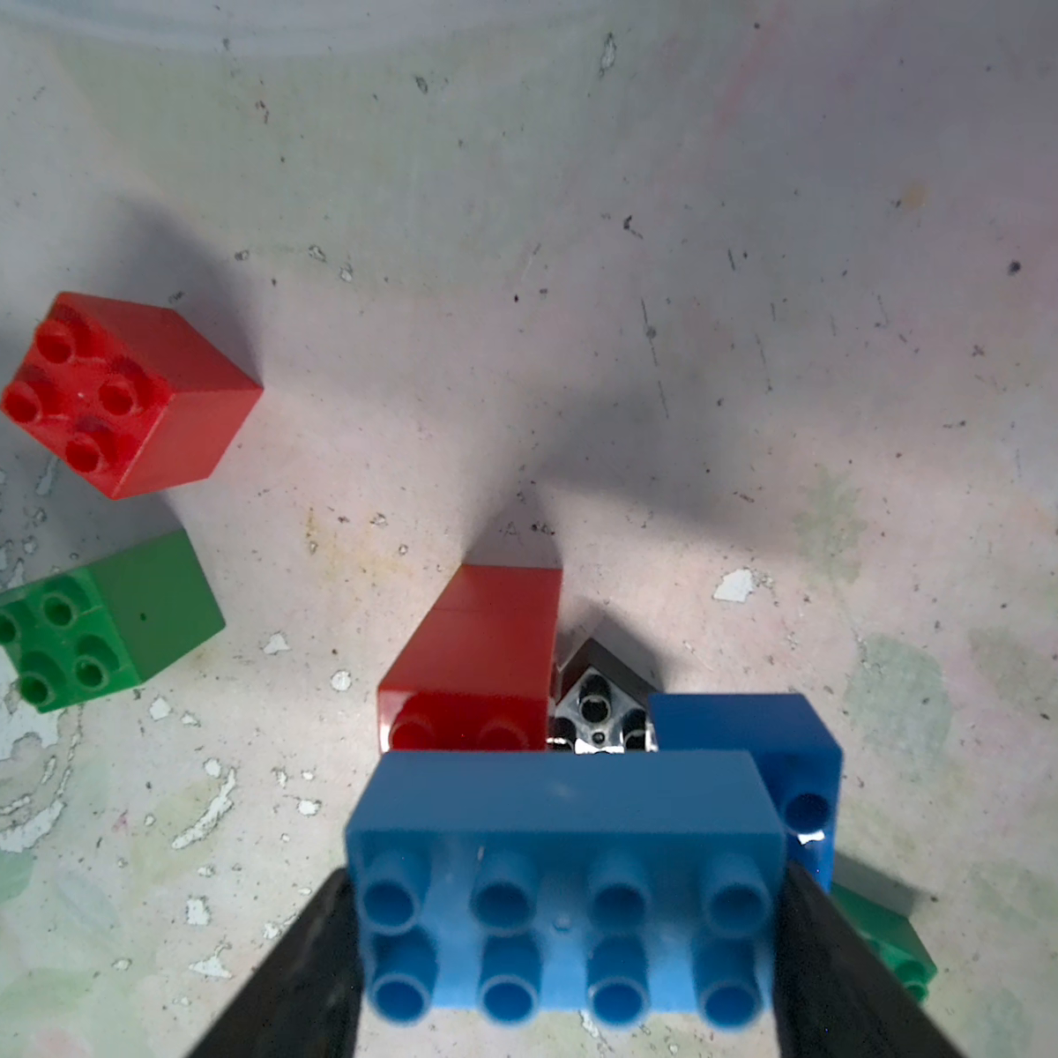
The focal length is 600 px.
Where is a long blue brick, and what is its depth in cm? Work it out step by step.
Pixel: (587, 927)
Endpoints: (356, 890), (778, 890)
Apparent size = 778 - 356 = 422 px
Actual size ≈ 5.3 cm
Depth = focal length × actual size / apparent size = 600 × 5.3 / 422 = 7.5 cm
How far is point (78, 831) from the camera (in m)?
0.217
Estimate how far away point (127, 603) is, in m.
0.161
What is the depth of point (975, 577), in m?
0.180
